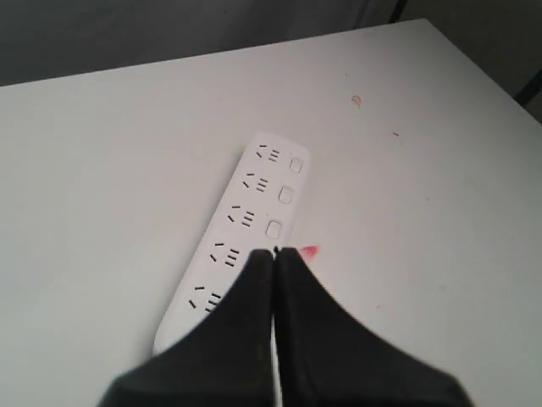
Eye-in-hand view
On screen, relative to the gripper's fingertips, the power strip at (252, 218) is higher.
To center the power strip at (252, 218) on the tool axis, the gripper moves 1.8 centimetres to the left and 10.4 centimetres down.
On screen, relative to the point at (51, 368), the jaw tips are higher.
